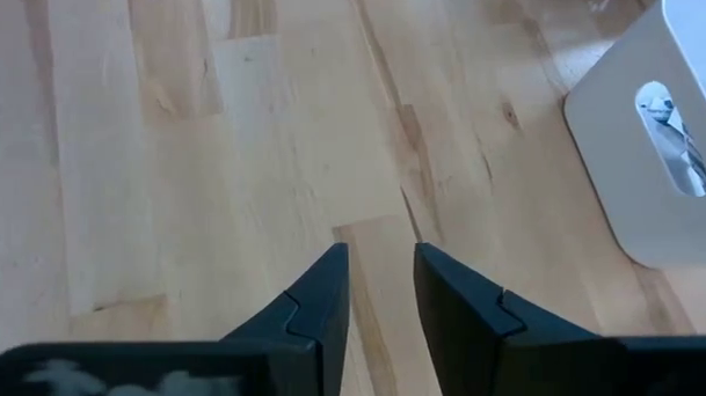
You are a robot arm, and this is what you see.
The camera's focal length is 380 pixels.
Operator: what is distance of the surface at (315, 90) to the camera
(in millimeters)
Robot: The depth of the surface at (315, 90) is 226 mm.
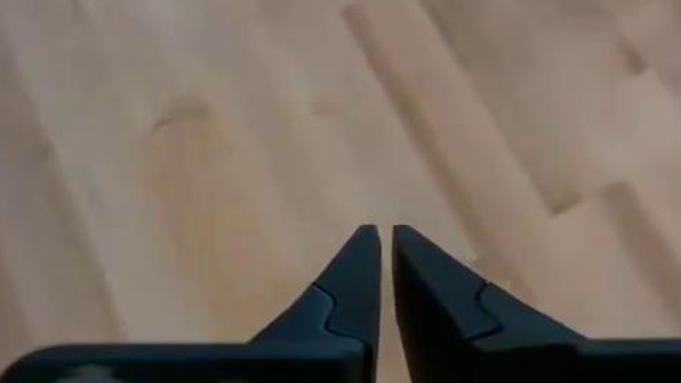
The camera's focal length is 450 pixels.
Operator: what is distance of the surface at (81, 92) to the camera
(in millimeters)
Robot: The depth of the surface at (81, 92) is 256 mm.
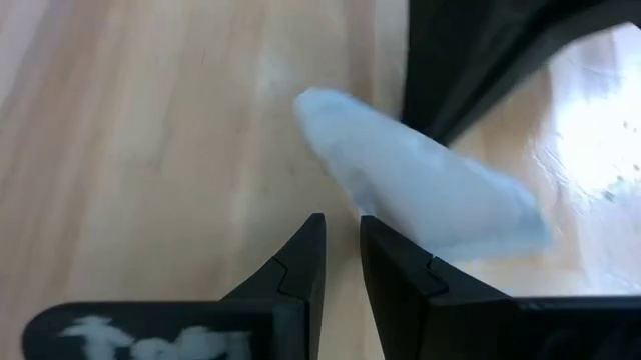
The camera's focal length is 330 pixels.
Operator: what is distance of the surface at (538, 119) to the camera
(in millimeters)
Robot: The depth of the surface at (538, 119) is 135 mm.
